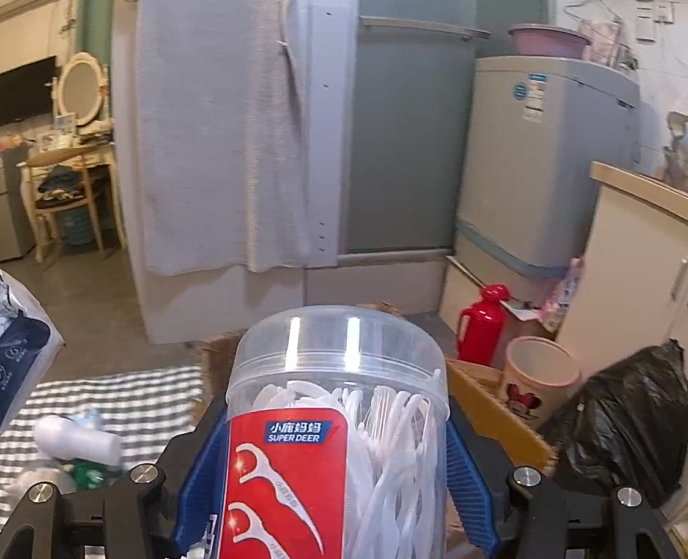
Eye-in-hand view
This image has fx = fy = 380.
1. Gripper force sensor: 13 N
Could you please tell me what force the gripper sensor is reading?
The gripper force sensor is reading 13 N.
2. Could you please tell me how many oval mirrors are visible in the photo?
One mirror
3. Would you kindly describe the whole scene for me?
A gripper with blue pads is holding a clear plastic container in a lived-in home. Behind it are a hanging light-coloured curtain, a tall grey appliance and a black plastic bag. A dressing table and a wooden chair stand in the far left background.
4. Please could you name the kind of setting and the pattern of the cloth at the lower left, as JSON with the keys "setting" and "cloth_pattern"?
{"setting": "indoor home", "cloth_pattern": "checked"}
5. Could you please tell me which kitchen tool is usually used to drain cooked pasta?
A colander
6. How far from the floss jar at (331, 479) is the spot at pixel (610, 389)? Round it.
91 cm
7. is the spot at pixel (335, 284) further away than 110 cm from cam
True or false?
True
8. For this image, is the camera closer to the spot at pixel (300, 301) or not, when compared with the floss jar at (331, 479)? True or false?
False
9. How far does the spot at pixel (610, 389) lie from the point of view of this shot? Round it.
69 cm
